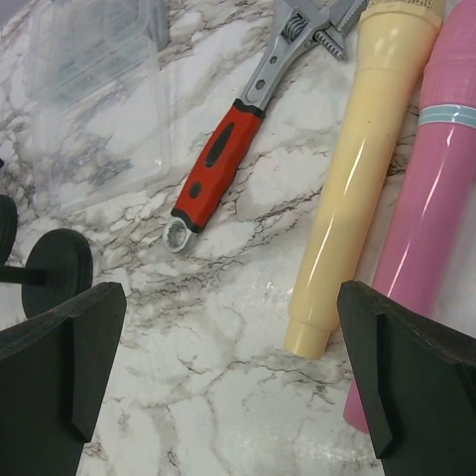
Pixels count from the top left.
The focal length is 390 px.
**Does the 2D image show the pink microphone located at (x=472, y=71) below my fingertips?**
No.

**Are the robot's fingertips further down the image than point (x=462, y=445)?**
No.

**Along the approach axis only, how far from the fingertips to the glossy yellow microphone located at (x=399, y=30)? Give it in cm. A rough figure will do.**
Approximately 14 cm.

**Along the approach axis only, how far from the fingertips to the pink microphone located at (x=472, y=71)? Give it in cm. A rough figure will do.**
Approximately 10 cm.

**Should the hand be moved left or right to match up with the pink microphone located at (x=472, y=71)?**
right

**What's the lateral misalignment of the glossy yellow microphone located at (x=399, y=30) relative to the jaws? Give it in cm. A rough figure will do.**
9 cm to the right to line up with the glossy yellow microphone located at (x=399, y=30).

